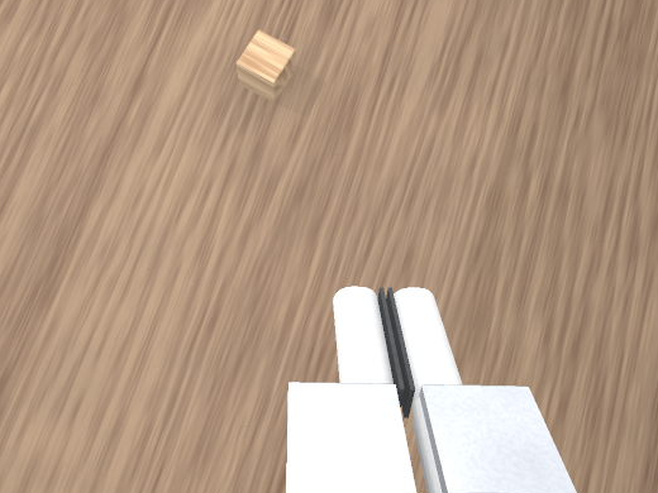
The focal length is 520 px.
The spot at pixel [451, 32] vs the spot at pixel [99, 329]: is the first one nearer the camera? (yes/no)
no
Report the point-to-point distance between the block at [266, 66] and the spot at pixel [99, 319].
around 20.2 cm
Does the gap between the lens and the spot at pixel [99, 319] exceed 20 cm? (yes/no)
yes
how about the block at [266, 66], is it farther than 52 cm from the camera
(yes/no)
no
